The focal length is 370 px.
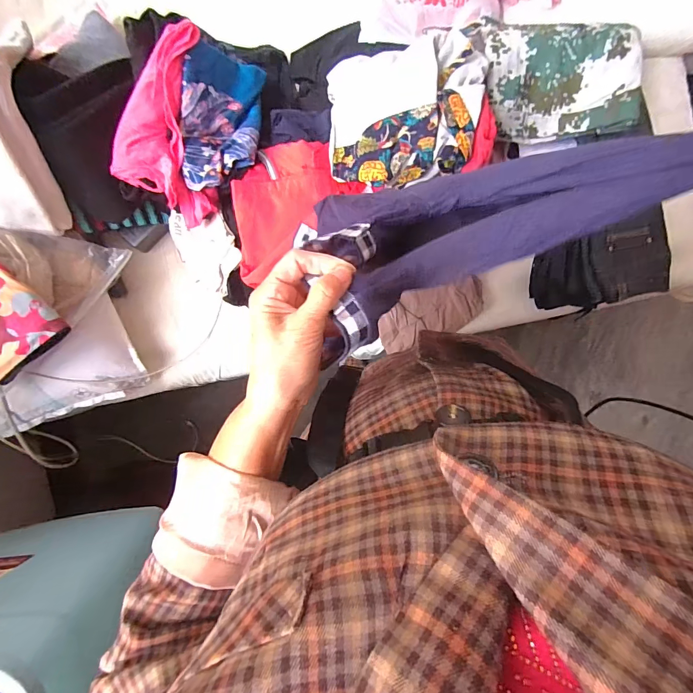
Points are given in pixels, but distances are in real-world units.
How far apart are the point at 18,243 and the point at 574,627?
2.813 ft

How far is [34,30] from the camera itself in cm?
70.9

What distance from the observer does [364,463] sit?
0.235m

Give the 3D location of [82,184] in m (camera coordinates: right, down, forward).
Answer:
(-0.453, -0.277, 0.642)

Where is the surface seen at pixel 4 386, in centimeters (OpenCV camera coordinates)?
(-59.2, 6.9, 65.0)

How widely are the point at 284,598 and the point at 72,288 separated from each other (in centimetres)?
72.9

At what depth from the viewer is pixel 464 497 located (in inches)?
6.99

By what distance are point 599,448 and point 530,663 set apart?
0.110 meters

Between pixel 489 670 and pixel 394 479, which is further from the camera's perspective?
pixel 394 479

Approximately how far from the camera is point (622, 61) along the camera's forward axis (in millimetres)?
621

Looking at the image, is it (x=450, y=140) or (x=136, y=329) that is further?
(x=136, y=329)

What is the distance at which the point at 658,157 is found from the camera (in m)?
0.272

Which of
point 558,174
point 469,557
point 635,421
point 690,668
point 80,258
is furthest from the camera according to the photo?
point 635,421

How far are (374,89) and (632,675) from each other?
0.712 meters

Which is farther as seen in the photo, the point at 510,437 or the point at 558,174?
the point at 558,174

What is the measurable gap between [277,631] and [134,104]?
730 millimetres

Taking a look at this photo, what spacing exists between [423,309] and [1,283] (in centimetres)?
73.3

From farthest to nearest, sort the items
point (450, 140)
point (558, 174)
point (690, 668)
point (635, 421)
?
1. point (635, 421)
2. point (450, 140)
3. point (558, 174)
4. point (690, 668)

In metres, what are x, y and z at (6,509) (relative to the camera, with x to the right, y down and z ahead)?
(-0.828, 0.396, 0.913)

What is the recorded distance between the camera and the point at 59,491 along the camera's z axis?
1039 millimetres

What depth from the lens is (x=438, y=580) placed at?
6.38 inches

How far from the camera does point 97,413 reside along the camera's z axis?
3.614ft

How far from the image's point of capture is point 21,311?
23.59 inches
